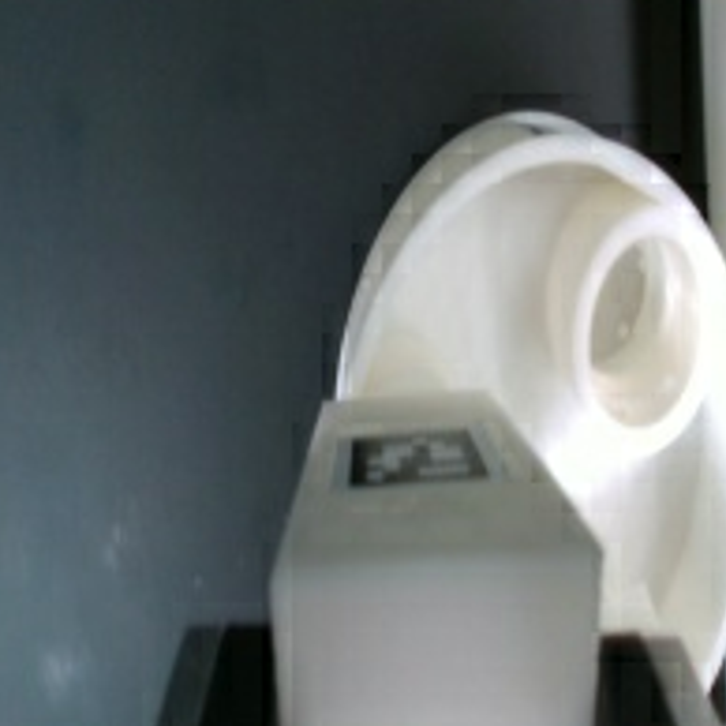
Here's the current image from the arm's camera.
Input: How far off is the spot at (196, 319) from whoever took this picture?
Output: 6 inches
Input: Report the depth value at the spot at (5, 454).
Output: 7 inches
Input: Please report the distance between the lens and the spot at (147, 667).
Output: 7 inches
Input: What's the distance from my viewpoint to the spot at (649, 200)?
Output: 5 inches
